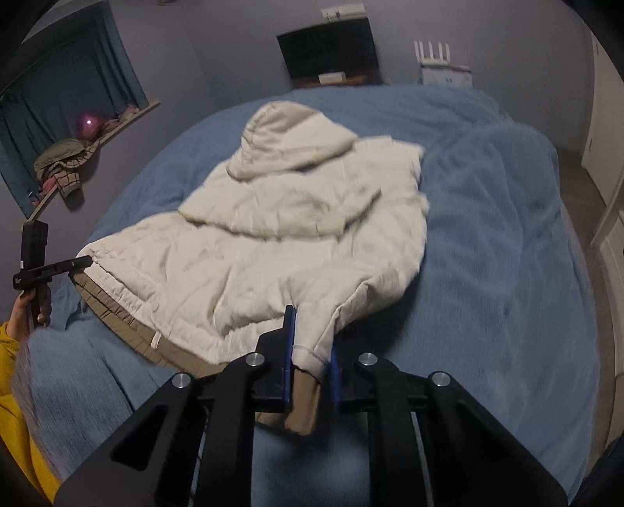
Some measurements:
> Compute the depth of the blue blanket near [507, 254] in camera coordinates. Measure in cm.
Roughly 20.5 cm
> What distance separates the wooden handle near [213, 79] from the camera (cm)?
I don't see a wooden handle.
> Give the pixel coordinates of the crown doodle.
I'd need a view that shows the crown doodle, and this one doesn't.
> Depth comparison between the surface at [453, 212] and the surface at [185, 263]: which is farther?
The surface at [185, 263]
